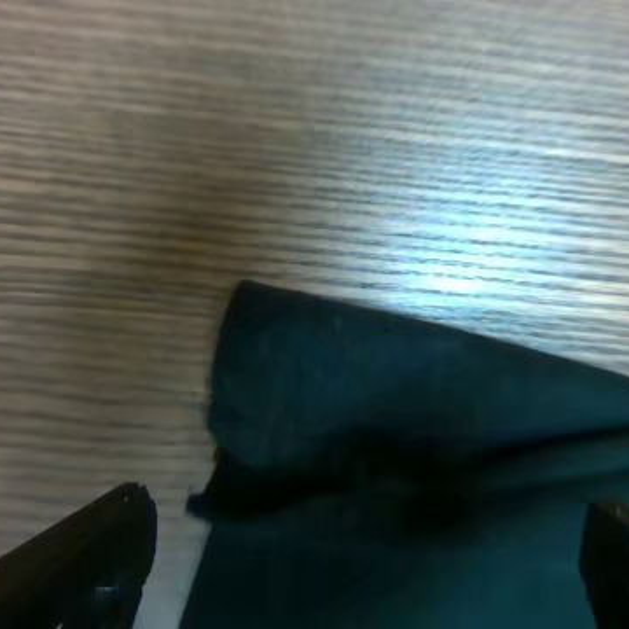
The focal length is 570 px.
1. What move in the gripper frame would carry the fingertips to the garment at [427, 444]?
0.015 m to the right, 0.024 m down, 0.049 m forward.
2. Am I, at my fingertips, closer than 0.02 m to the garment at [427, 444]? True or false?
False.
